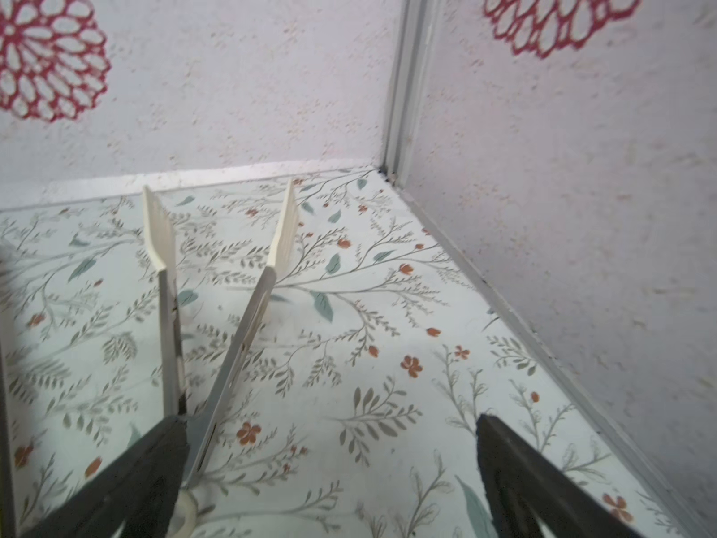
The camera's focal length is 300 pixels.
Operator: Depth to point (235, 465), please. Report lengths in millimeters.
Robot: That's 184 millimeters.
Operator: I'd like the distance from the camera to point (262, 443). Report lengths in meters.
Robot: Approximately 0.194 meters.
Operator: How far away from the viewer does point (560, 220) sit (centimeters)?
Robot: The camera is 29.6 centimeters from point (560, 220).
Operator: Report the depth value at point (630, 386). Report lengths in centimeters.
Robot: 26.7 centimeters or so.
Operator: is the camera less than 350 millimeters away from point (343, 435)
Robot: Yes.
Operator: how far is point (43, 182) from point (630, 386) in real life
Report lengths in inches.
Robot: They're about 26.7 inches apart.
